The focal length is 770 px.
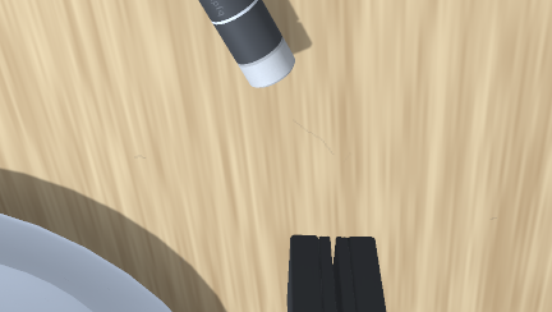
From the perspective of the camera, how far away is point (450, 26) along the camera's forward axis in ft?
0.742

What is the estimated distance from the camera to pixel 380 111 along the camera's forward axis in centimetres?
24.8

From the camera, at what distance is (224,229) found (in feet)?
0.946

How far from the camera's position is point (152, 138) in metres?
0.266

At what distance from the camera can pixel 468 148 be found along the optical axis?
0.252 m
